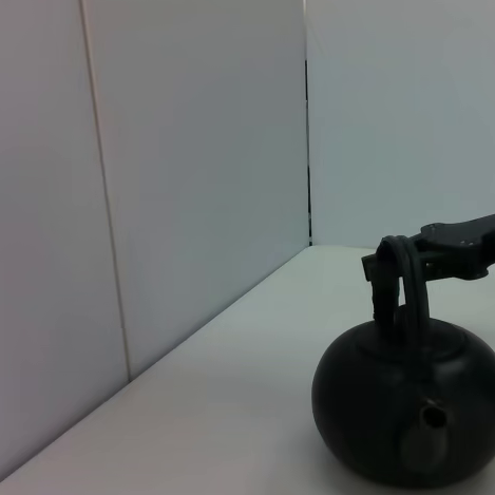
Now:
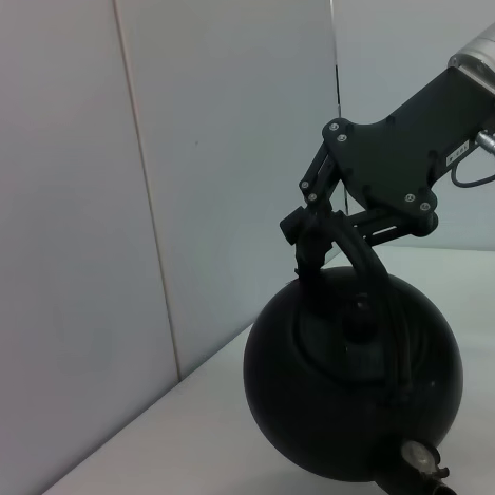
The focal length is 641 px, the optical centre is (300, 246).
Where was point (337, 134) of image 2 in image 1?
moved
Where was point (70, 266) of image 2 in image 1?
[15, 260]
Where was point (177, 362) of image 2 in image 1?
[128, 363]
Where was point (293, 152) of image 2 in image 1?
[257, 149]
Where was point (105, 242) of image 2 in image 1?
[55, 235]
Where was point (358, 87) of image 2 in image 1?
[325, 86]
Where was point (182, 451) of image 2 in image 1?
[128, 459]
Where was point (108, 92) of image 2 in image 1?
[65, 76]
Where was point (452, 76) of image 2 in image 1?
moved
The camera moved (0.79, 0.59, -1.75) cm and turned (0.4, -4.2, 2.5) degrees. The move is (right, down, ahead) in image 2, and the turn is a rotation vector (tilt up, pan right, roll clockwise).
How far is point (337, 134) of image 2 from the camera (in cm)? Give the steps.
In image 1: it moved, so can't triangulate
Estimated depth ≈ 34.3 cm
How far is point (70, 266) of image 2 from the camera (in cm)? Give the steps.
In image 1: (15, 260)
Lens distortion: small
With the camera's turn undone = (15, 260) rotated by (-0.4, 4.2, -2.5) degrees = (70, 275)
Shift in y = 275 - 266 = 9 px, too small to triangulate
Estimated depth ≈ 48.3 cm
